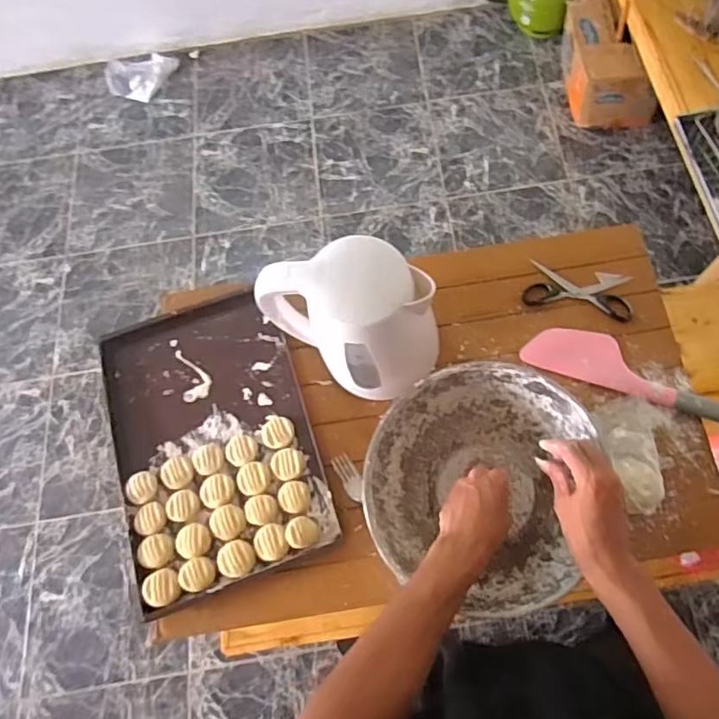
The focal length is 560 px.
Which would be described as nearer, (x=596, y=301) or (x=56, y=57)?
(x=596, y=301)

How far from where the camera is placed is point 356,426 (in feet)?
2.46

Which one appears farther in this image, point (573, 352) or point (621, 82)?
point (621, 82)

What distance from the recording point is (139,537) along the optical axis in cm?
73.0

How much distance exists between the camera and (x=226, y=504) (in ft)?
2.38

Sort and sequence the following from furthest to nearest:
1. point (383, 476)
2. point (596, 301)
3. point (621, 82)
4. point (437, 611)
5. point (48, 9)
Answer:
point (48, 9) > point (621, 82) > point (596, 301) > point (383, 476) > point (437, 611)

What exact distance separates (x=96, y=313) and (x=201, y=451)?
1.19 meters

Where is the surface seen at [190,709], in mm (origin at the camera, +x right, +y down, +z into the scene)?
(-361, 784, 1374)

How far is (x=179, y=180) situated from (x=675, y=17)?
1.52 m

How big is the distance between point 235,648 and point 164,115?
1.65 m

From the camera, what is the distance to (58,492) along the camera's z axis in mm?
1603

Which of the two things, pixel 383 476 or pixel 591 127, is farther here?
pixel 591 127

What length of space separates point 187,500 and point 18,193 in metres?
1.62

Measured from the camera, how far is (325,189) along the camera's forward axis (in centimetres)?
177.0

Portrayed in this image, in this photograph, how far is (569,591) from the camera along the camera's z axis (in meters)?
0.54

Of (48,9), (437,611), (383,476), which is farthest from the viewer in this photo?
(48,9)

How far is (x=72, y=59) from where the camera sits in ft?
6.80

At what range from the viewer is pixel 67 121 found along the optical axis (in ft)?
6.58

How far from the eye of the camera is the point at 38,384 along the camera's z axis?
66.91 inches

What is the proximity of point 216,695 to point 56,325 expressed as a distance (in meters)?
1.09

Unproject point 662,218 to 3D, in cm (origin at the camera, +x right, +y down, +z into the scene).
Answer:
(90.9, -42.1, 153.0)

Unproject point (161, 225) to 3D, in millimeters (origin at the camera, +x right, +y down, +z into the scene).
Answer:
(-589, -420, 1821)

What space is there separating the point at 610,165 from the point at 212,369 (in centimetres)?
141.9
